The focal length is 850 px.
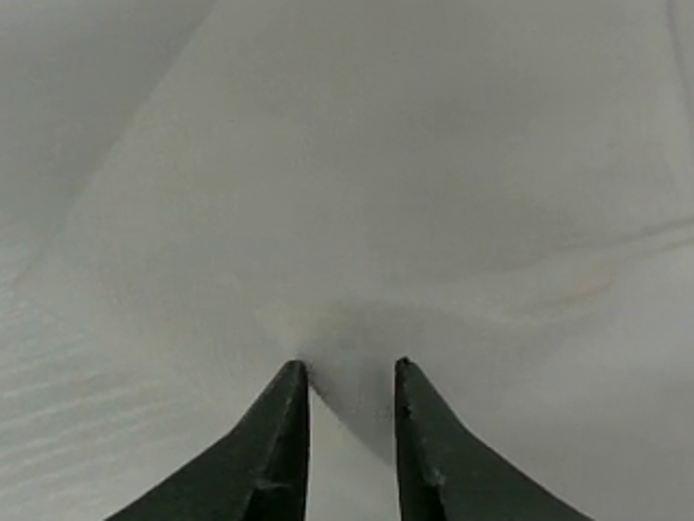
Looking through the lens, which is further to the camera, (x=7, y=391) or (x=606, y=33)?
(x=606, y=33)

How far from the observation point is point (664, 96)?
216 millimetres

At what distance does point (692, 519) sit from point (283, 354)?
0.108 meters

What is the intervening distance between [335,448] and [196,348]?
4.0cm

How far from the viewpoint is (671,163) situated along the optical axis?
21.5cm

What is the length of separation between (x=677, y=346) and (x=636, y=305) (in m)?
0.015

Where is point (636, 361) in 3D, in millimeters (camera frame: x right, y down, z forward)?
(72, 25, 208)

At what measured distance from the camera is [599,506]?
203mm

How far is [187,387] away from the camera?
0.656 feet

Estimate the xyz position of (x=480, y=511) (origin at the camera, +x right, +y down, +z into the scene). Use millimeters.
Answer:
(14, 26, 88)

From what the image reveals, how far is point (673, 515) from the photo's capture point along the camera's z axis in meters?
0.204

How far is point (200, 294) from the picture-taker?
202 mm

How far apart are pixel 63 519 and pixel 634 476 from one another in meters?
0.136

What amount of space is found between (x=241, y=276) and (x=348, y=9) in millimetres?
72

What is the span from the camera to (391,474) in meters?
0.201

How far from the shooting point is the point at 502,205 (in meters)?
0.210

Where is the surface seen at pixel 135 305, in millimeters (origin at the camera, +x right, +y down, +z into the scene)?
(-50, 11, 201)

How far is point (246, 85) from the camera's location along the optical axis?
209 mm

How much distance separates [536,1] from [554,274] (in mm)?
71
